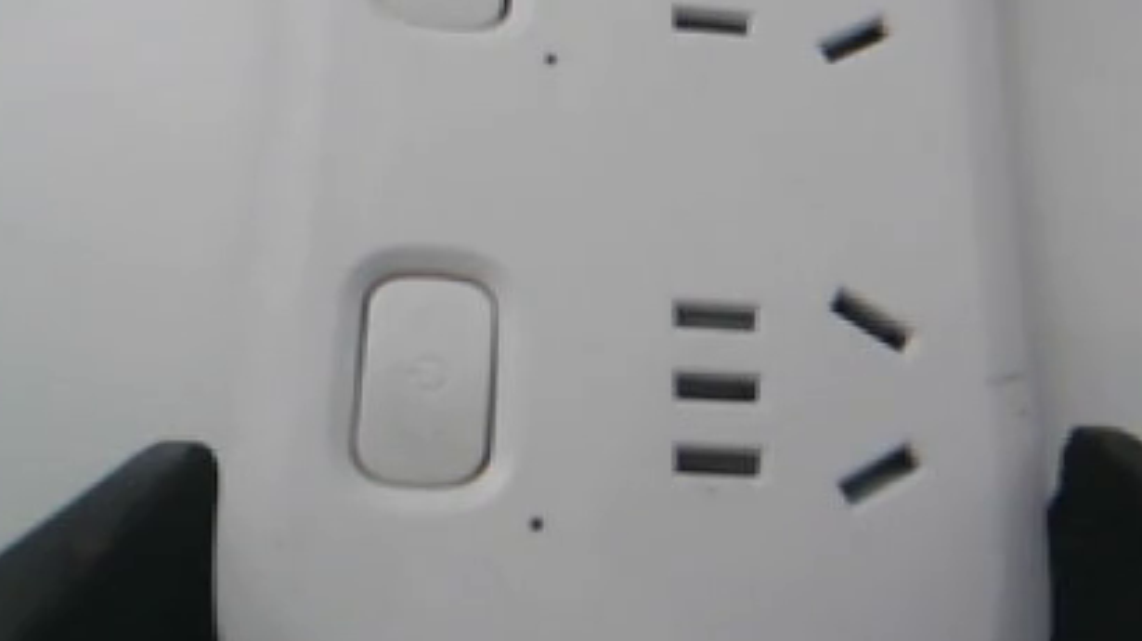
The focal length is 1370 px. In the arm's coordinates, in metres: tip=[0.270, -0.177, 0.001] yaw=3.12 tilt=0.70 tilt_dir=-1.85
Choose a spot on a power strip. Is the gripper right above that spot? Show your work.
Power strip: at (628, 176)
Spot straight below the gripper: (641, 590)
Offset right in the image: about -0.003 m
Offset up in the image: about 0.036 m
Image right, in the arm's axes = (cos(yaw), sin(yaw)) = (cos(3.12), sin(3.12)) = (-1.000, 0.022)
Image up, in the arm's axes = (-sin(yaw), cos(yaw)) = (-0.022, -1.000)
Move = offset right * image right + offset up * image up = -0.003 * (-1.000, 0.022) + 0.036 * (-0.022, -1.000) = (0.002, -0.036) m
New position = tip + move = (0.270, -0.177) + (0.002, -0.036) = (0.272, -0.213) m
Length of the move = sqrt(0.002^2 + (-0.036)^2) = 0.036 m
Lined up (within 0.02 m)? 0.036 >= 0.02, so no
